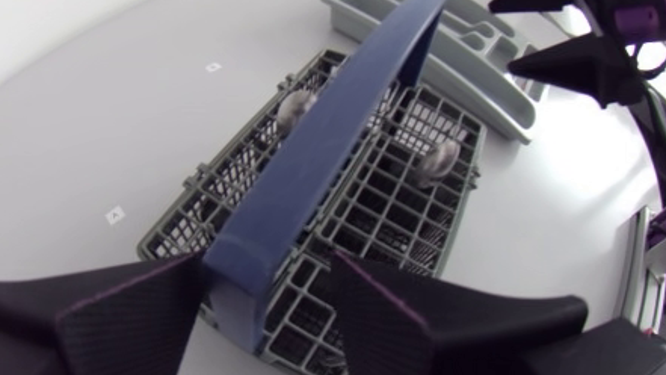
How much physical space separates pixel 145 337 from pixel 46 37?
0.61 m

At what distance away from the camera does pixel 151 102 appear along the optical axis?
367 millimetres

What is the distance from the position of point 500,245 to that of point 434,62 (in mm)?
238

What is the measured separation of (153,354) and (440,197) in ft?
0.61

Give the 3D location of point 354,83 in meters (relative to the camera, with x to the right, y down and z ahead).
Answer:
(0.007, -0.033, 0.107)

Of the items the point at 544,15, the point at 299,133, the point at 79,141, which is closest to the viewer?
the point at 299,133

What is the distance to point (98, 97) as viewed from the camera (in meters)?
0.36

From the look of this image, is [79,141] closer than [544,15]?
Yes

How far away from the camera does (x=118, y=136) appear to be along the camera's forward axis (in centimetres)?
33.3

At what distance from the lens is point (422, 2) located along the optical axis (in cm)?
15.1

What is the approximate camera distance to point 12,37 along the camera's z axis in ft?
1.06

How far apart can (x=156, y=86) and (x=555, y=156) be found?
0.56 m

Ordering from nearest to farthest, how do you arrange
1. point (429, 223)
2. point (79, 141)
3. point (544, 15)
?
point (429, 223) < point (79, 141) < point (544, 15)

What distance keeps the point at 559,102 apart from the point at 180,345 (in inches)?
25.80

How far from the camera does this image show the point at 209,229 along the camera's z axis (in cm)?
17.5

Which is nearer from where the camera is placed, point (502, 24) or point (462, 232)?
point (462, 232)

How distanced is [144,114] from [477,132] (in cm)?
35.6

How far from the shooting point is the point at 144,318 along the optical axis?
0.06 meters

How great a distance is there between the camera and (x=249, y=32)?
465 millimetres

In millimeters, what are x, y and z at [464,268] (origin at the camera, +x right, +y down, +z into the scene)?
(132, 80, 317)

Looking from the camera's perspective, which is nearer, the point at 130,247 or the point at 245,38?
the point at 130,247

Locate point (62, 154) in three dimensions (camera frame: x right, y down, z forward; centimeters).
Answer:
(-31.2, -3.4, 30.7)

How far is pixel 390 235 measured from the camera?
0.633 ft
